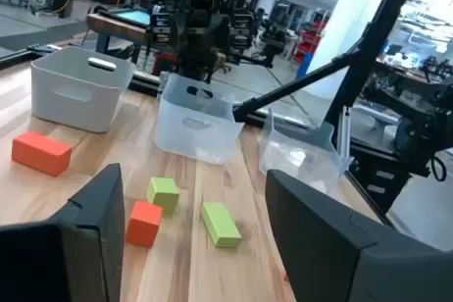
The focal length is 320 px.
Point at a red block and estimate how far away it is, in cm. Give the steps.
Position in the image: (38, 152)
Opposite edges: (13, 142), (68, 163)
Span in pixels = √((68 - 13)² + (163 - 142)²) = 59 px
Actual span ≈ 6.8 cm
Distance = focal length × actual span / span in pixels = 320 × 6.8 / 59 = 36.9 cm
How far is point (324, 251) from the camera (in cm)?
6.6
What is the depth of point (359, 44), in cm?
69.7
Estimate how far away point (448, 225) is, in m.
2.161
